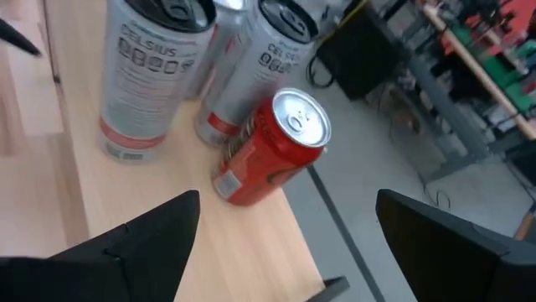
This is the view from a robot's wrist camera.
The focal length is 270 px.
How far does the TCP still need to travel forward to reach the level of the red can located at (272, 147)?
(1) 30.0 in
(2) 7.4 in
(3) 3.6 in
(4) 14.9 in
(3)
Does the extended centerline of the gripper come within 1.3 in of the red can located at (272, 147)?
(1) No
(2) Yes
(2)
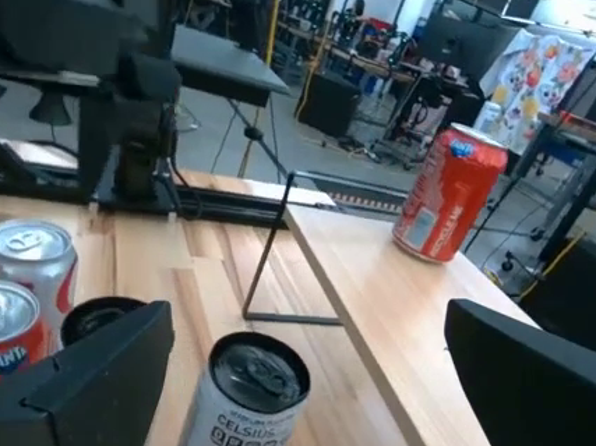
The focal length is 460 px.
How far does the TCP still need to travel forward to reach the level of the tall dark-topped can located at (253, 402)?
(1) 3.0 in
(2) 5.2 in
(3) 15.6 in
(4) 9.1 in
(1)
